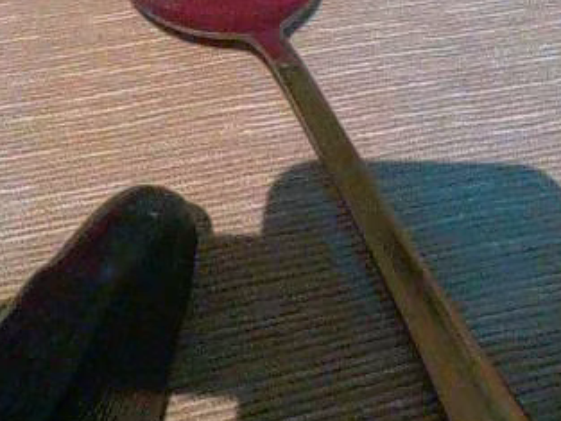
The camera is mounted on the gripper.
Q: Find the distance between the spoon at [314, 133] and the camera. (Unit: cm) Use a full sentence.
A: Measured from the camera, the spoon at [314, 133] is 12.1 centimetres away.
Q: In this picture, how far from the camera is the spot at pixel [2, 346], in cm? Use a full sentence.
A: The camera sees the spot at pixel [2, 346] at a depth of 7.2 centimetres.
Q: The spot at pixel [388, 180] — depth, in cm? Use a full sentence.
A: From the lens, the spot at pixel [388, 180] is about 11.6 centimetres away.
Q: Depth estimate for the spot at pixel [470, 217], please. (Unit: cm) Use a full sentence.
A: In camera coordinates, the spot at pixel [470, 217] has a depth of 11.0 centimetres.
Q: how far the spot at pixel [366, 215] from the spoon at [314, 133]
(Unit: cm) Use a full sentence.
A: The spot at pixel [366, 215] and the spoon at [314, 133] are 1.9 centimetres apart.
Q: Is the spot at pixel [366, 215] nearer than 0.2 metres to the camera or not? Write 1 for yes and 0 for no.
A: 1
